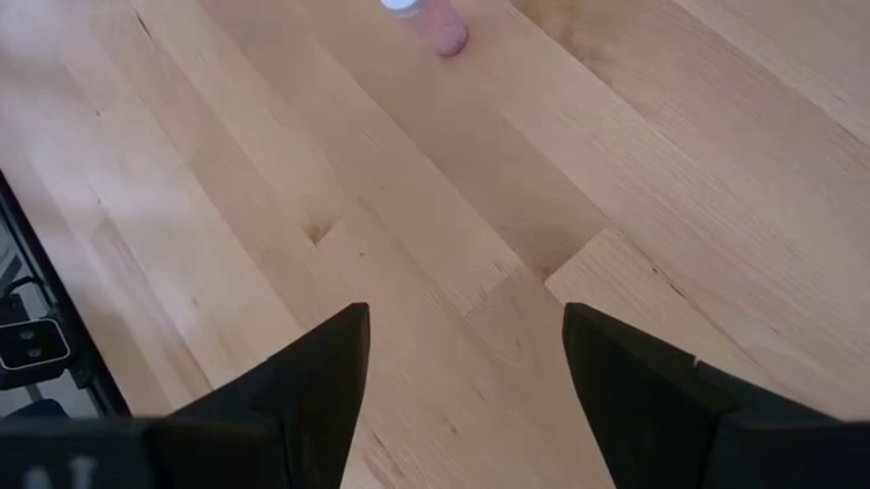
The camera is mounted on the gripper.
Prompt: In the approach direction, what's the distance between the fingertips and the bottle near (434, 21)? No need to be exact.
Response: Something like 15 cm.

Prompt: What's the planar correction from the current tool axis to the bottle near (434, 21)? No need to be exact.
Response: Shift 1 cm left and 8 cm up.

